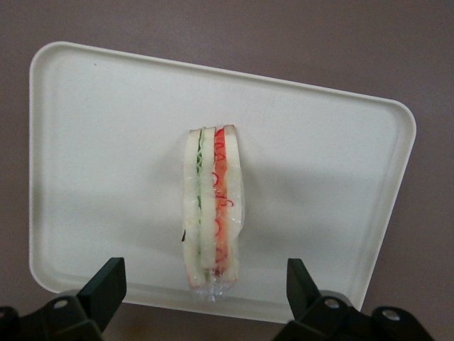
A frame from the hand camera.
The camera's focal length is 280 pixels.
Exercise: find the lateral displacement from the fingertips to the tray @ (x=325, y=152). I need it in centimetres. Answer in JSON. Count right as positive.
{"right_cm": 11.3}
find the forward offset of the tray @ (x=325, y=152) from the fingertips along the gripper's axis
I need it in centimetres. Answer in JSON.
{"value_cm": 13.4}
